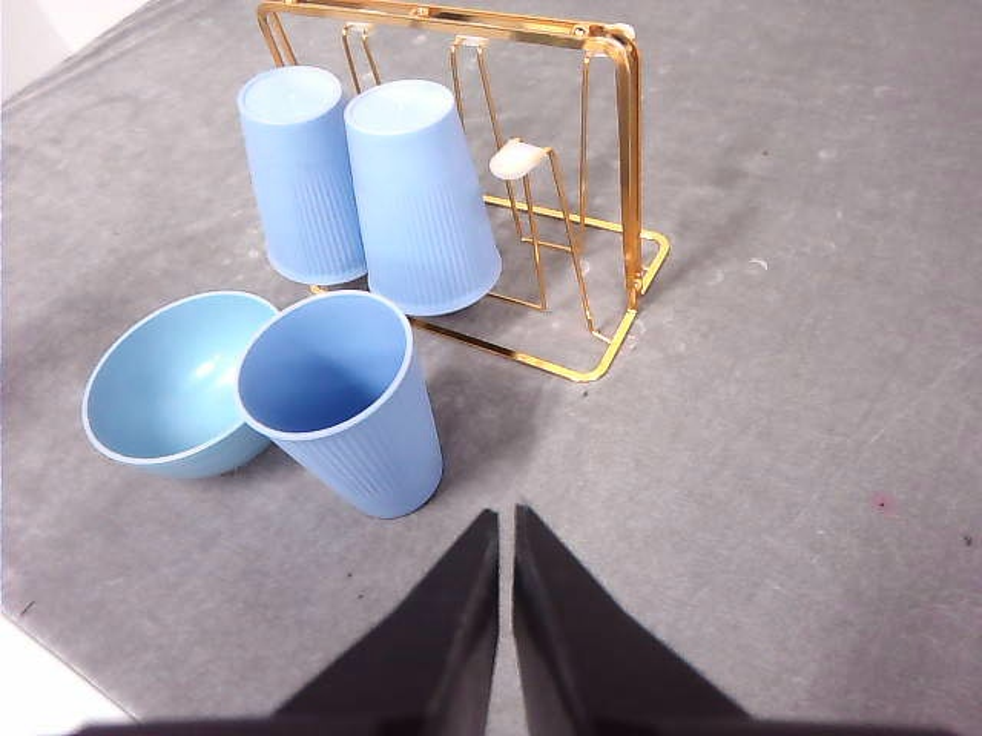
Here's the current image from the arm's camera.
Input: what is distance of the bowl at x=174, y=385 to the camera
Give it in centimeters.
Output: 43.4 cm
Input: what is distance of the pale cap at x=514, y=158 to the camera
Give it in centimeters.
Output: 31.1 cm
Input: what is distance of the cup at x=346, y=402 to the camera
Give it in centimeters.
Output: 37.3 cm
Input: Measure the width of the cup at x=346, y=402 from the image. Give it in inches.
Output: 3.1 in
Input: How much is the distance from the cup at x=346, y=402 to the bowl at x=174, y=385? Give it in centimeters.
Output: 13.5 cm
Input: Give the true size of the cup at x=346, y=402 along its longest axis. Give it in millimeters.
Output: 113 mm
